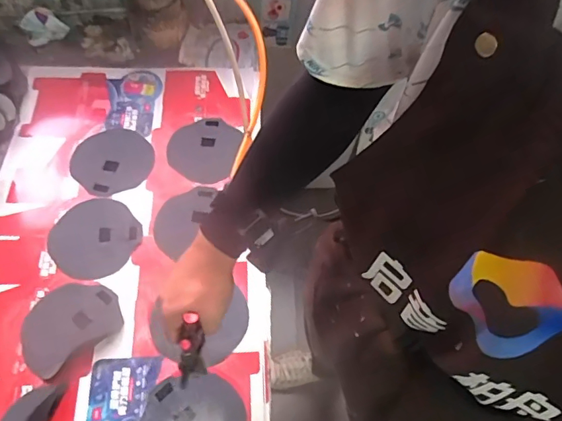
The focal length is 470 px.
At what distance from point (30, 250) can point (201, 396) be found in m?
0.387

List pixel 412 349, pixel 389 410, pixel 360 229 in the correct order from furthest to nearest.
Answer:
1. pixel 389 410
2. pixel 412 349
3. pixel 360 229

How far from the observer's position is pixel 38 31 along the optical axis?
105.1 centimetres

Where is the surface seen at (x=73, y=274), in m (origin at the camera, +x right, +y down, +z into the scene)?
(-0.344, 0.106, 0.778)

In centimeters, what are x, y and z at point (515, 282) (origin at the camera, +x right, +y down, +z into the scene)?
(13.5, 4.1, 27.0)

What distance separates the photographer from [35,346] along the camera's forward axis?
71.5 cm

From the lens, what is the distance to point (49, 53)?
40.15 inches

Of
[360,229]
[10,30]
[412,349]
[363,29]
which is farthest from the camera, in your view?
[10,30]

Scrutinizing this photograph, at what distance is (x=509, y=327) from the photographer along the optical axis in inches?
11.13

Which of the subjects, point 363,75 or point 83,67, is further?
point 83,67

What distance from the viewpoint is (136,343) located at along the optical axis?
2.393ft

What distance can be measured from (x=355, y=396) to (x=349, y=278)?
133 millimetres

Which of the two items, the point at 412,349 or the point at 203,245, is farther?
the point at 203,245

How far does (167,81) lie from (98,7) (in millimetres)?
295

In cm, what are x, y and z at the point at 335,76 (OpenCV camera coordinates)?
(4.6, -11.4, 39.8)

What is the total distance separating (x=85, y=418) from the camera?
67.2 cm

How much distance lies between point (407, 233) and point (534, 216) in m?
0.102

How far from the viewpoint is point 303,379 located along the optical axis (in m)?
1.401

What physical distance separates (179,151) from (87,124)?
210mm

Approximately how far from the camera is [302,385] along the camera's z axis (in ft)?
4.705

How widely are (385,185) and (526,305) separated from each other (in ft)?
0.413

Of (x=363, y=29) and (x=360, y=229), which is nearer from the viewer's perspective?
(x=363, y=29)

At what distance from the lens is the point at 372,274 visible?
1.242ft
